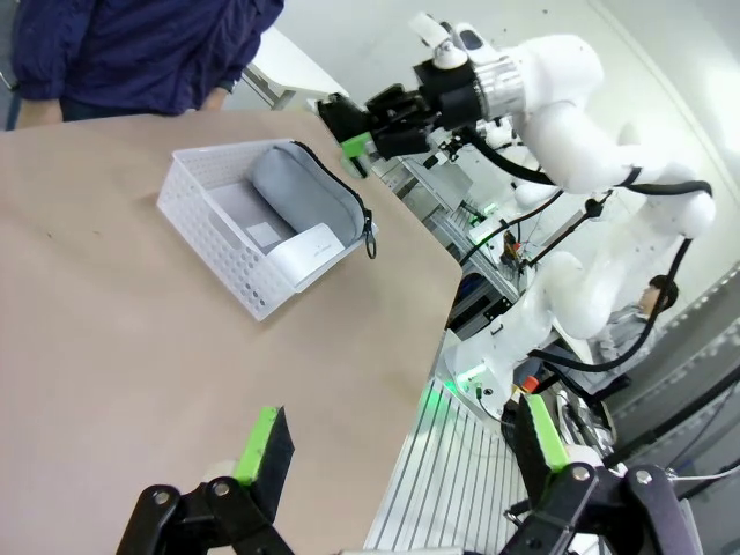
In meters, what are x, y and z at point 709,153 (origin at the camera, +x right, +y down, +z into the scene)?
(2.460, -0.946, 2.211)

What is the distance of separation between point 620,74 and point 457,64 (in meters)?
2.759

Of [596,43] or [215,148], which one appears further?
[596,43]

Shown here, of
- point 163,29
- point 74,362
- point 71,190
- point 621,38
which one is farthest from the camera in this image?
point 621,38

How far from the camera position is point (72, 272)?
323 millimetres

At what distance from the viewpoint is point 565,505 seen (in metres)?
0.076

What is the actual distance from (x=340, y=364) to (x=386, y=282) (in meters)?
0.258

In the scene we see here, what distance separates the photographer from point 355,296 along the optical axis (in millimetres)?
644

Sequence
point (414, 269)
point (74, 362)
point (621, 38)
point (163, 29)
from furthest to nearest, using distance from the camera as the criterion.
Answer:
point (621, 38), point (414, 269), point (163, 29), point (74, 362)

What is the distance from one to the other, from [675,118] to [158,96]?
3.136 meters

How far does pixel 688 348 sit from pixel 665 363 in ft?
0.791

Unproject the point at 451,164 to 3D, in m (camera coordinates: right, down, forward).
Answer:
(0.444, -0.647, 2.192)

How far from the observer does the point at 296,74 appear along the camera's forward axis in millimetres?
1251

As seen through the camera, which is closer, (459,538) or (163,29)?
(163,29)

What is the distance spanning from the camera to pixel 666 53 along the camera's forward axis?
2.106 meters

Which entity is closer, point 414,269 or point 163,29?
point 163,29

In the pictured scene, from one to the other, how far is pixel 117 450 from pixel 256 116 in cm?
72.9

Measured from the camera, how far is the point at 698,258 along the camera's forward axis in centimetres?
247.5

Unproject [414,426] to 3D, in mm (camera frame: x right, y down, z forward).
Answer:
(84, 266, 751)

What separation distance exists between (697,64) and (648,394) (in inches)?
102.33

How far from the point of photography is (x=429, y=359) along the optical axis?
0.687m

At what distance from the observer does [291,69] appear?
1259 mm

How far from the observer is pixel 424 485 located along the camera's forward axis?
2.206ft
